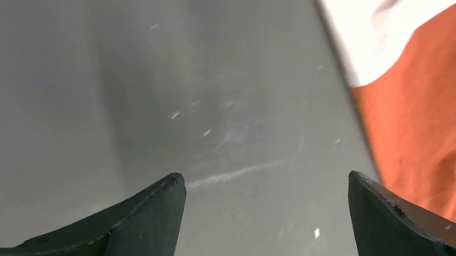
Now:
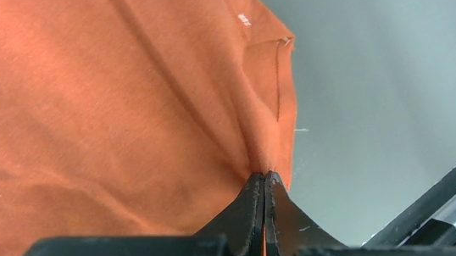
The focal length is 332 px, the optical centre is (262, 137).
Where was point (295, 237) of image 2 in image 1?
on the gripper
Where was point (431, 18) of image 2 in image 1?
out of view
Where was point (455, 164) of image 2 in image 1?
out of view
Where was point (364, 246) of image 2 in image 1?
on the gripper
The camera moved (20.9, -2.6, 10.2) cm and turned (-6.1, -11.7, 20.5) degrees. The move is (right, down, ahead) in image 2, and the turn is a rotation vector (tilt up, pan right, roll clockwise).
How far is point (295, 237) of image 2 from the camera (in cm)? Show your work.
Match in image 1: it moves with the camera, so can't triangulate
Depth by eye ≈ 7.7 cm
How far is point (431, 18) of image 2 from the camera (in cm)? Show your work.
Match in image 1: out of view, so can't triangulate
Depth by eye ≈ 21.0 cm
